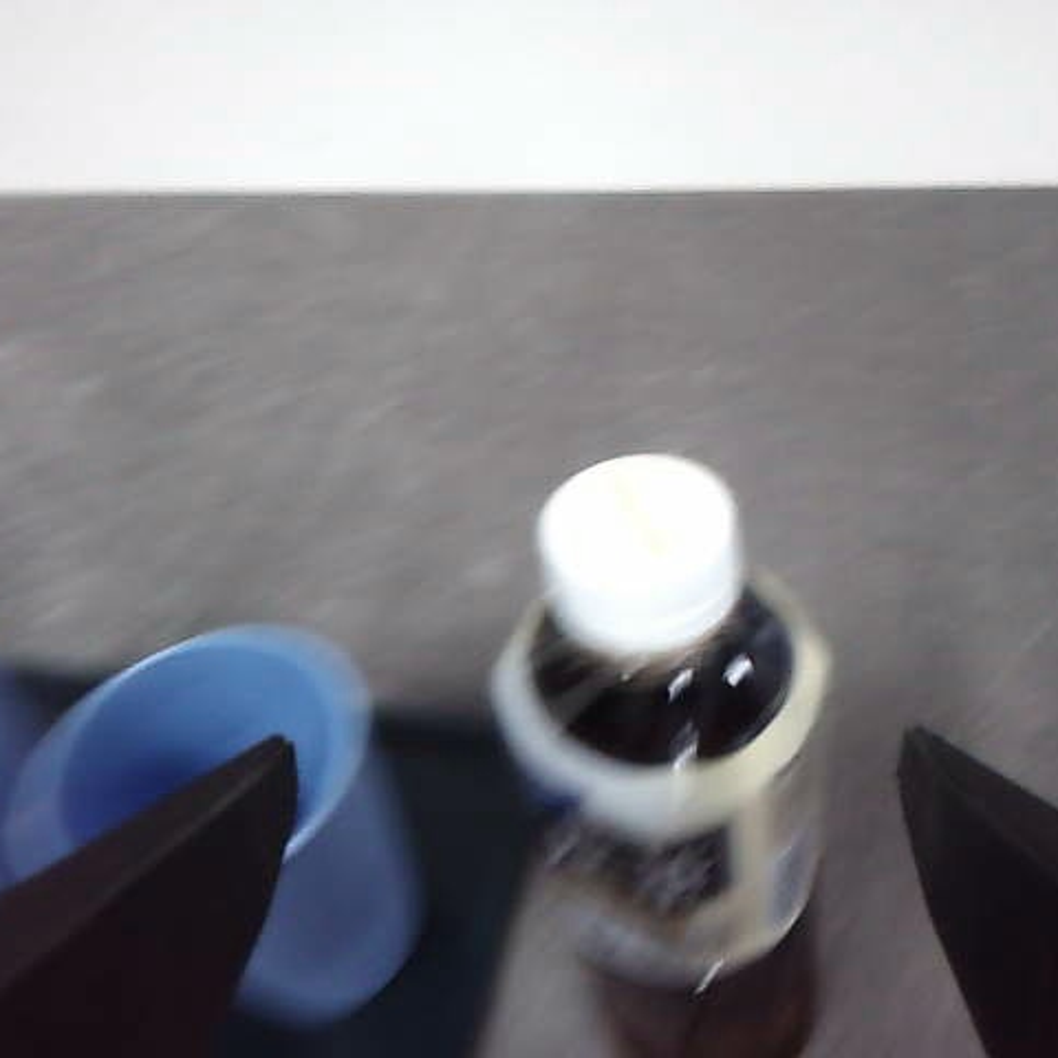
| camera depth of the blue cup seen at (206, 699) | 281 mm |
| the white cap breadth | 31 mm |
| estimated depth of the bottle | 159 mm |
